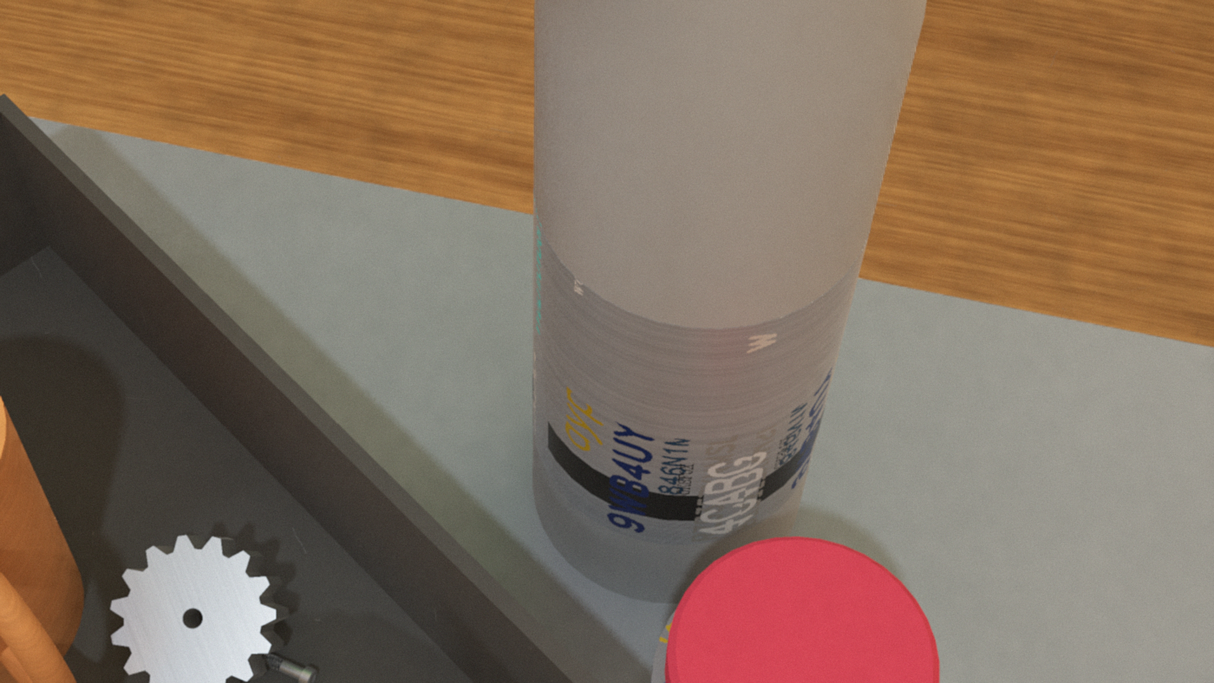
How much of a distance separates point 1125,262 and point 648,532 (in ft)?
4.219

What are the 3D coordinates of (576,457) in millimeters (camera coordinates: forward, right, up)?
(528, -9, -33)

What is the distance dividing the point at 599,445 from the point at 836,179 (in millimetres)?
130

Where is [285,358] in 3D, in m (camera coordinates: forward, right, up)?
(0.625, -0.109, -0.006)

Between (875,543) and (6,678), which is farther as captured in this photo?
(875,543)

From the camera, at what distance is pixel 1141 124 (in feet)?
5.987

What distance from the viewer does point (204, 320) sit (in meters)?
0.547

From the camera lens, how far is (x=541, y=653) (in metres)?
0.489

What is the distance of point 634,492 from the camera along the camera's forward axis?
524 millimetres

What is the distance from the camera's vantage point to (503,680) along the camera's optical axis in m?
0.533

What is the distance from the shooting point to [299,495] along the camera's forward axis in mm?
585

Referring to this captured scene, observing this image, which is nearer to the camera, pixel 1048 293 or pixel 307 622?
pixel 307 622

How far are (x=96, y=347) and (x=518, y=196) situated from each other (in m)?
1.137

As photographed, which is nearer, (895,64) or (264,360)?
(895,64)

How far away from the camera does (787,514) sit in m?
0.568

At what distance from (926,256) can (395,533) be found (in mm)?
1258

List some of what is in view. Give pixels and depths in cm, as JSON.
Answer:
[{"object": "bolt", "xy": [290, 668], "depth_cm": 55.4}]

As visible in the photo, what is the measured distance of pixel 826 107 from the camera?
0.389 metres
